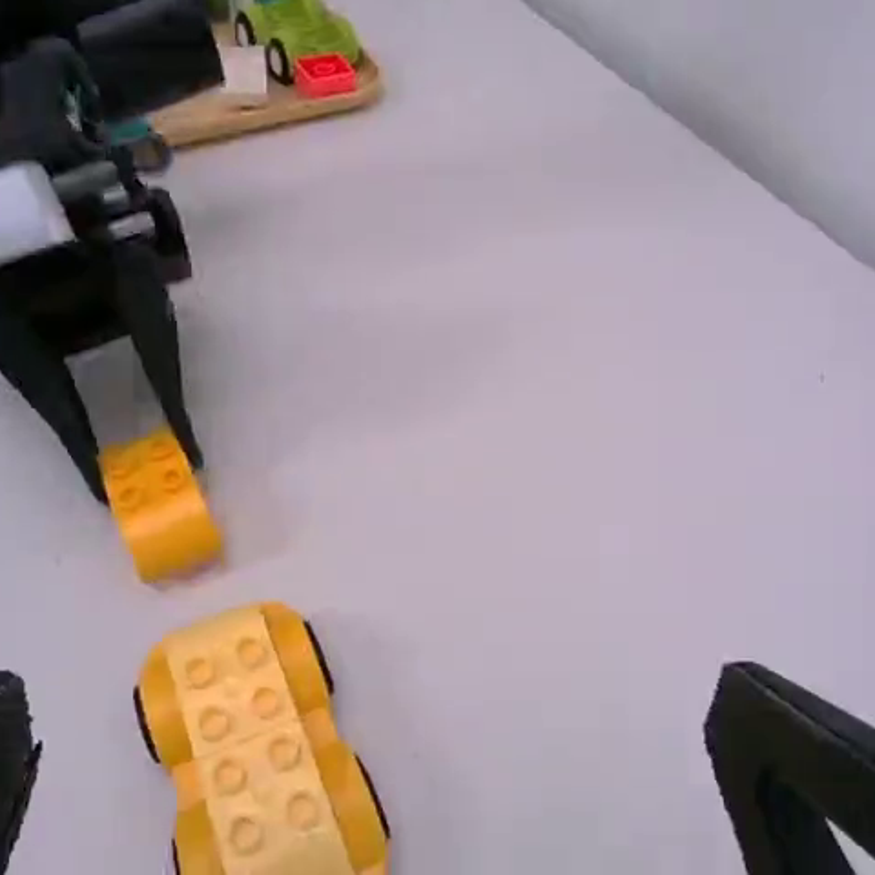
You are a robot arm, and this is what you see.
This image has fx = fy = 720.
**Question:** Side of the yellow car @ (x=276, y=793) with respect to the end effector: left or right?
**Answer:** Left, I think.

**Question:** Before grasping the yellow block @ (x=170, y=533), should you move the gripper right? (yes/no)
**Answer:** No

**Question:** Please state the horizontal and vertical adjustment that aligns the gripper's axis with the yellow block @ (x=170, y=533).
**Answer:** It's 2.9 in left and 2.8 in down in the gripper's frame.

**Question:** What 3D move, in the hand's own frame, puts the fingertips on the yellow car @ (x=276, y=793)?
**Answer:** The fingertips will meet the yellow car @ (x=276, y=793) after a gripper-frame move of 1.0 in left, 3.9 in down and 2.5 in forward.

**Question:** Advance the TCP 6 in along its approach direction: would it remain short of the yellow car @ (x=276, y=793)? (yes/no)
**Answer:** No

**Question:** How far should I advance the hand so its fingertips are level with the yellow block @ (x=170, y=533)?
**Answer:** That'd be 5.9 in.

